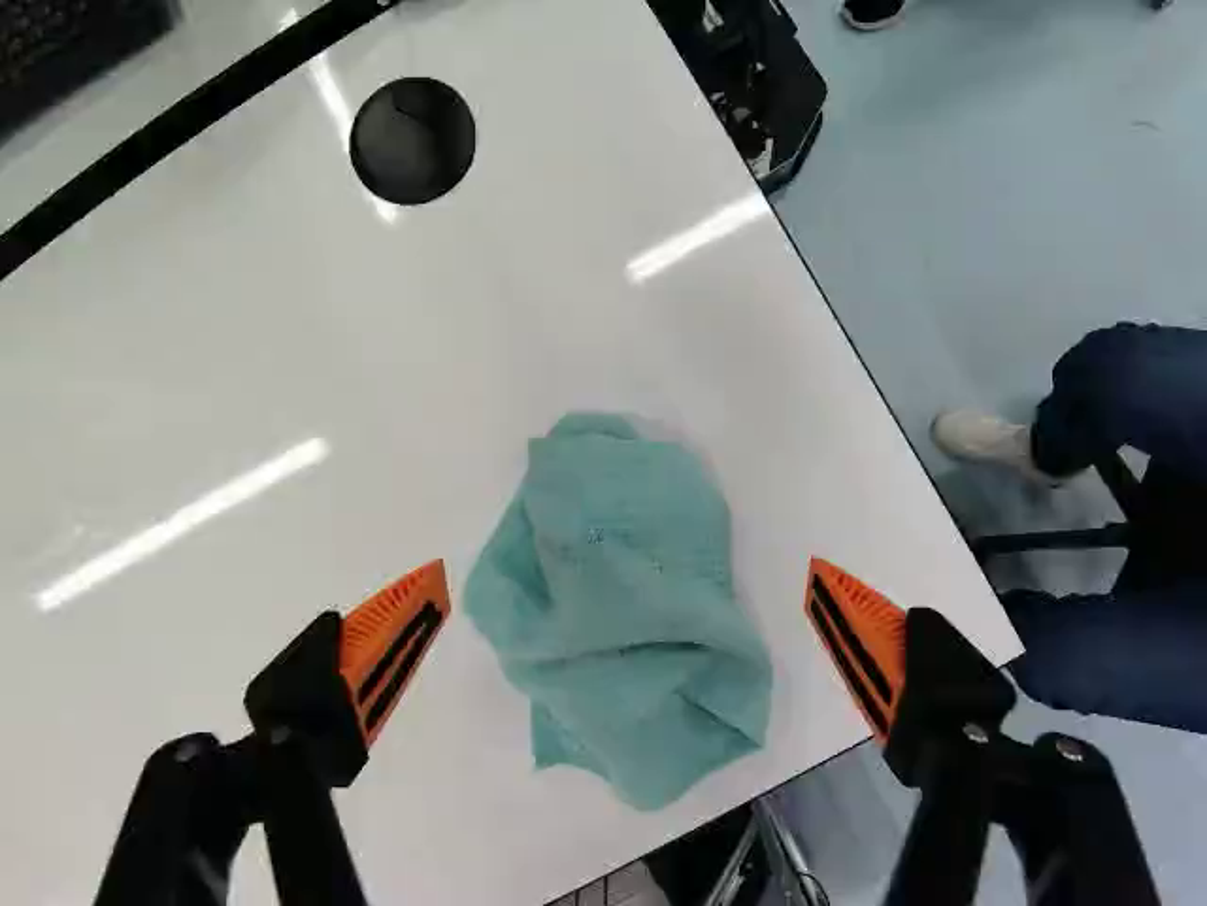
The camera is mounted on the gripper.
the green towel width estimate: 0.150 m.
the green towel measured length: 0.232 m.
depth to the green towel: 0.234 m.
